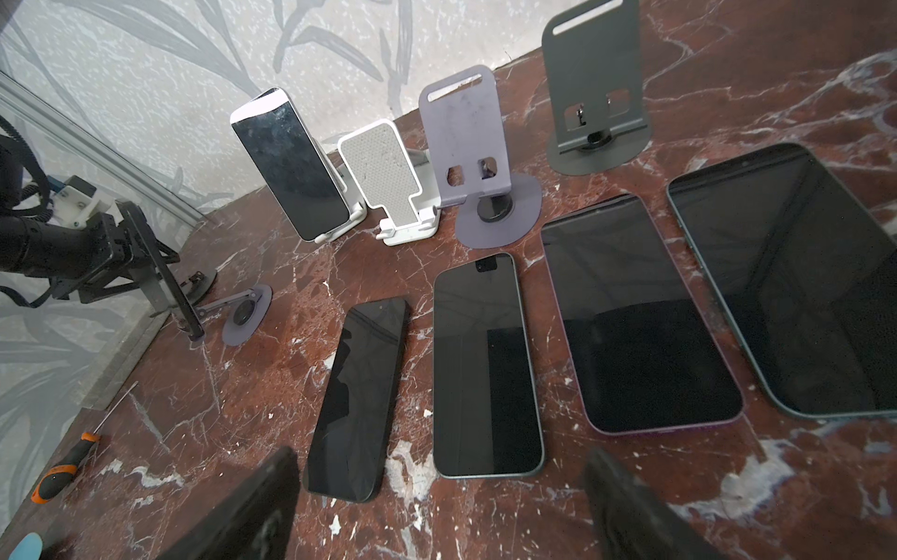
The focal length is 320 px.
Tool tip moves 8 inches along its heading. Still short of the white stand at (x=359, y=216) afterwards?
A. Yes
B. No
A.
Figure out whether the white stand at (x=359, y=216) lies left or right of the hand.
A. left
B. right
A.
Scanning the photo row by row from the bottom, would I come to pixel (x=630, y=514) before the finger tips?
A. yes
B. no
A.
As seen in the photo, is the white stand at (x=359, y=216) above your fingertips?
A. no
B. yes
B.
